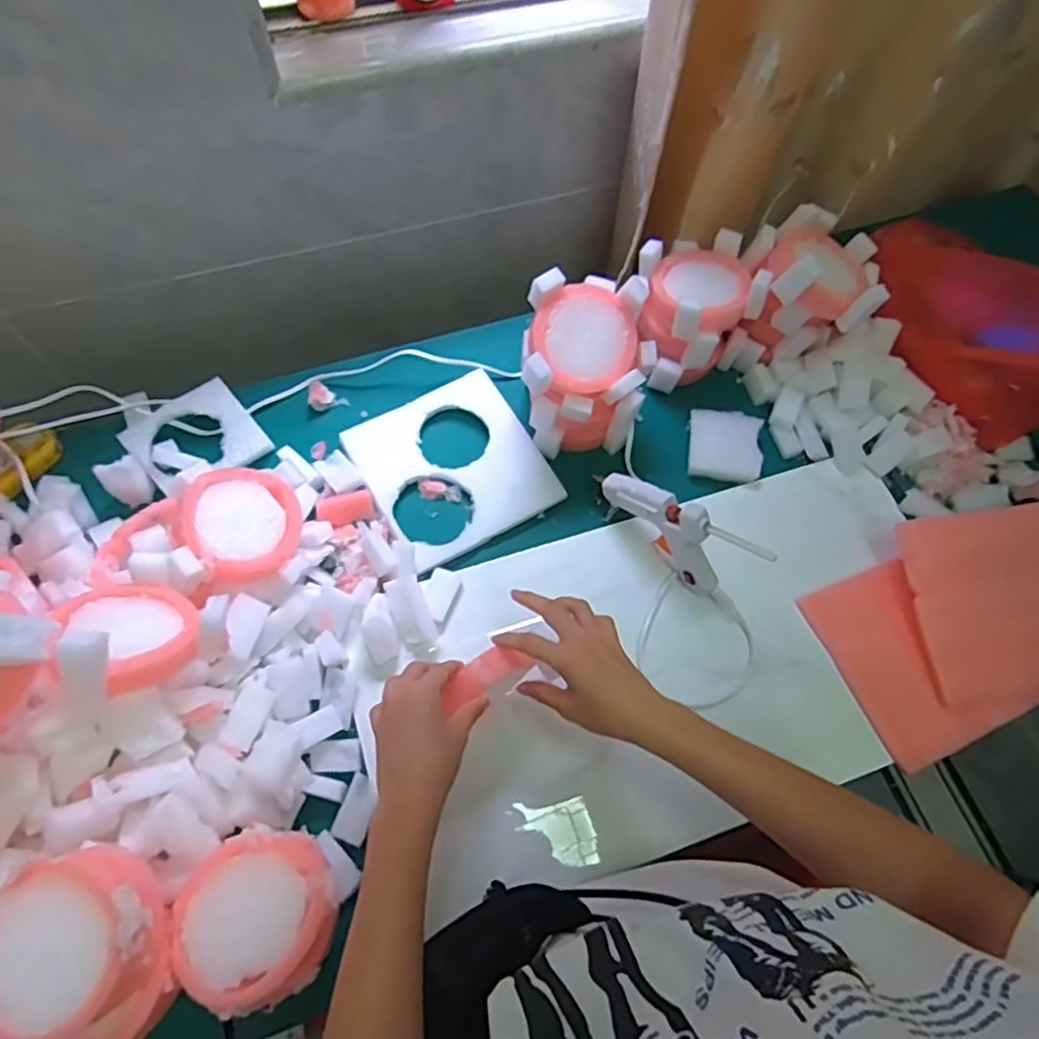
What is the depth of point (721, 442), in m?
0.719
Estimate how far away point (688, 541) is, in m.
0.625
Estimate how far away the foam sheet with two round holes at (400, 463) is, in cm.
70.5
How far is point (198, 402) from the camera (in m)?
0.685
